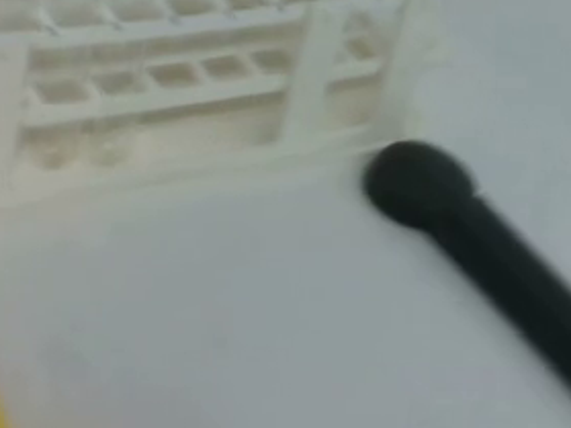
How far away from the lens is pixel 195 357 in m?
0.380

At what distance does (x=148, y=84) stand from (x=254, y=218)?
2.48 inches

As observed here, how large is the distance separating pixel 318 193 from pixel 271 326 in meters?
0.074

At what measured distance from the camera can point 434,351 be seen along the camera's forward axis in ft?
1.313

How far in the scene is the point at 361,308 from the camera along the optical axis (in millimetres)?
410

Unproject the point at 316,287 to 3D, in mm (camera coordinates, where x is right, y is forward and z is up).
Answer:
(10, 414, -24)

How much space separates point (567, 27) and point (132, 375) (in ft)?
1.014

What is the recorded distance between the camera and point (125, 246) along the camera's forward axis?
0.414 metres

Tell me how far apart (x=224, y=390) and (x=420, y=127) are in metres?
0.167

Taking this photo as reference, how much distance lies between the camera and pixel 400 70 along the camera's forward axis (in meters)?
0.462

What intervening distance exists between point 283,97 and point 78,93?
0.082m

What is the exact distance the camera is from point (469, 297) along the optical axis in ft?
1.385

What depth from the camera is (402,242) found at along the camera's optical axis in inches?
17.31

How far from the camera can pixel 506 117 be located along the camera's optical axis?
0.512 meters

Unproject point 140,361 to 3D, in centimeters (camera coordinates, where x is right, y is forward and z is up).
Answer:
(-4.3, 37.5, -4.4)

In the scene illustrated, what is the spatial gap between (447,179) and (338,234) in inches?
1.89

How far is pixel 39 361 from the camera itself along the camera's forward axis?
14.54 inches

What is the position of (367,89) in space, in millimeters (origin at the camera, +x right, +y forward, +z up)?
(31, 469, 48)
